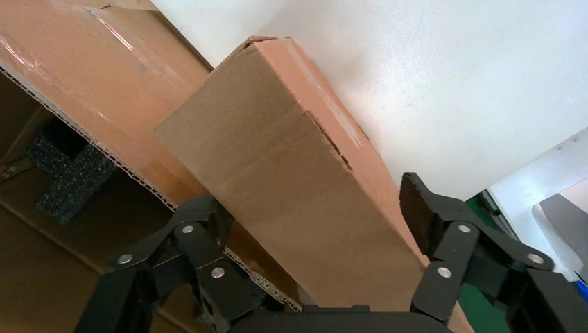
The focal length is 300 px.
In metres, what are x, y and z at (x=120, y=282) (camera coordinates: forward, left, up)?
(0.089, 0.051, -0.033)

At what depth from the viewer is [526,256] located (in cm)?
9.8

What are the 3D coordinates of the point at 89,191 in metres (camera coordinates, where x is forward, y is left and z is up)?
(0.268, 0.184, -0.019)

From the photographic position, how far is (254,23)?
30.2cm

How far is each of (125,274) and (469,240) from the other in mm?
113

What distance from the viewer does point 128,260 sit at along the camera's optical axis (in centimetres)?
9.8

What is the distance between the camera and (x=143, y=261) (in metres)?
0.098

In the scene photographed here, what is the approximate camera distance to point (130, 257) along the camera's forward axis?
0.327 ft

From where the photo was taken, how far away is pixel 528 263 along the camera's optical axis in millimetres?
96

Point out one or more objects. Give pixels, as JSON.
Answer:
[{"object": "small box", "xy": [291, 173]}]

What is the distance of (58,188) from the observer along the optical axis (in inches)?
10.44

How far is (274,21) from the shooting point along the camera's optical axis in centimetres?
30.0
